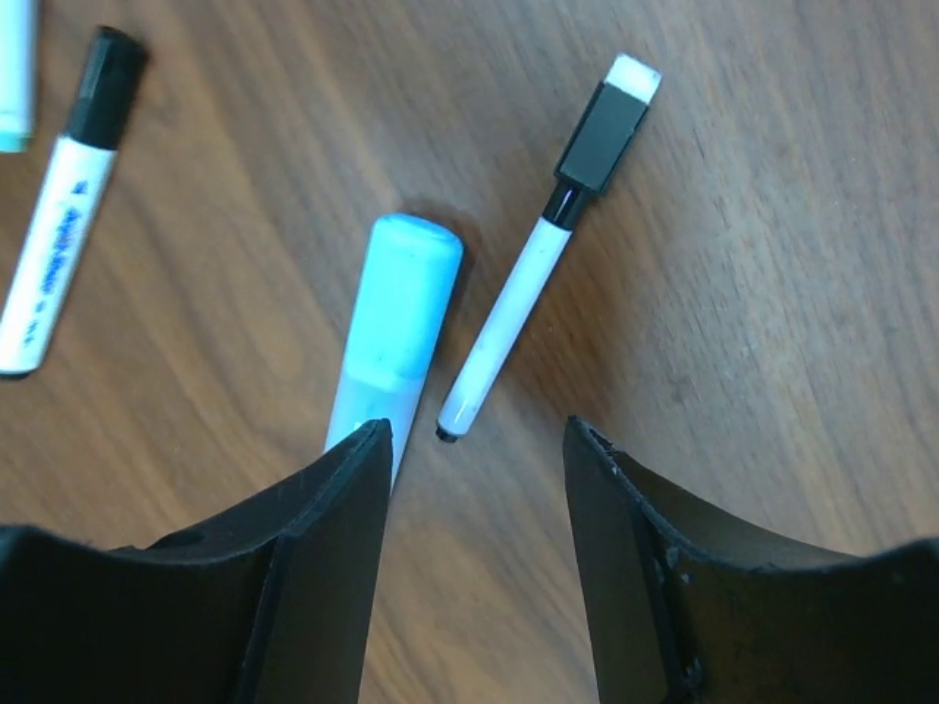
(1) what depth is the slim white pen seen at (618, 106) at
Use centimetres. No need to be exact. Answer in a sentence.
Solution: The estimated depth of the slim white pen seen at (618, 106) from the camera is 13 centimetres.
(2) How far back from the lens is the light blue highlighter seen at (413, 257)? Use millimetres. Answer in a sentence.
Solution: The range from the camera to the light blue highlighter seen at (413, 257) is 143 millimetres.
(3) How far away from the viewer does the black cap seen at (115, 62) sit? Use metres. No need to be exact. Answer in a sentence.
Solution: Along the camera's viewing axis, the black cap seen at (115, 62) is 0.15 metres out.
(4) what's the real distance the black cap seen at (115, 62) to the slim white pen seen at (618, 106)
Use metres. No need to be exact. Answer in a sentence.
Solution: As the crow flies, the black cap seen at (115, 62) to the slim white pen seen at (618, 106) is 0.13 metres.
